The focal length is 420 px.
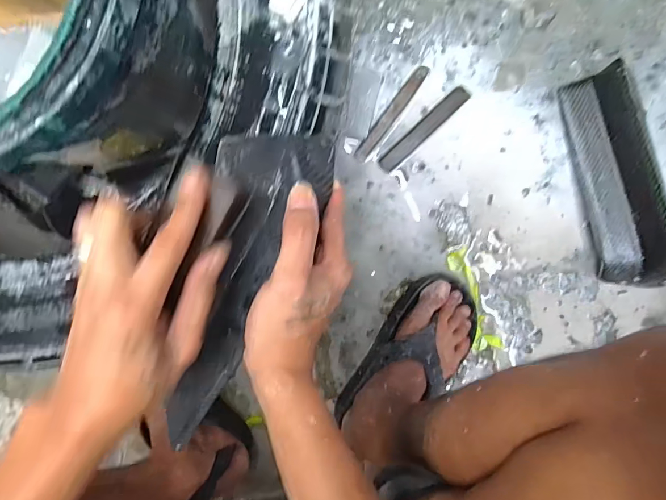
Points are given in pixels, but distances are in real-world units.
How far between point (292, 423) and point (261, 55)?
0.265 metres

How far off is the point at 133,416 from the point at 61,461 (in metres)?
0.041

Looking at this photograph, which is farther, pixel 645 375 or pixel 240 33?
pixel 240 33

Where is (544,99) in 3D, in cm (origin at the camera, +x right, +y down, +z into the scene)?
(27.5, -19.5, 54.1)

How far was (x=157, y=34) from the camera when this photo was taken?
1.082 feet

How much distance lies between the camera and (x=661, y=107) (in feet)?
1.790

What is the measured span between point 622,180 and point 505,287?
0.193 meters

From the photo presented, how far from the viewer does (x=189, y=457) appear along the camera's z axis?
1.590 ft

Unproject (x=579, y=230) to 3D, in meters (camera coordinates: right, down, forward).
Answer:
(0.329, -0.026, 0.553)

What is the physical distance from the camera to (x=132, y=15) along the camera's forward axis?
0.866ft

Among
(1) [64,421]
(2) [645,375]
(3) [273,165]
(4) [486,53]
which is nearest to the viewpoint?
(2) [645,375]

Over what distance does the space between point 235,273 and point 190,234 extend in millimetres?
78

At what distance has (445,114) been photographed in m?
0.540

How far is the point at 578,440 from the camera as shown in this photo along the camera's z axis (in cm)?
18.1

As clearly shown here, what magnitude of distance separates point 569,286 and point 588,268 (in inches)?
1.29

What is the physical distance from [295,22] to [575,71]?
1.352ft

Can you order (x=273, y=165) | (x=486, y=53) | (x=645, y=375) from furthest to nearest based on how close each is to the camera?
(x=486, y=53) > (x=273, y=165) > (x=645, y=375)

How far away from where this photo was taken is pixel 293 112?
1.057ft

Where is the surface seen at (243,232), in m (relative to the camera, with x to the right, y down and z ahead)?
(-0.067, -0.013, 0.312)

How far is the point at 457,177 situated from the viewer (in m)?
0.554

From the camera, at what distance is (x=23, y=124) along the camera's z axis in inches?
9.78

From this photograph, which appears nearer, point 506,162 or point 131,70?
point 131,70

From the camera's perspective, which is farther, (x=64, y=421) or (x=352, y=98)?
(x=352, y=98)
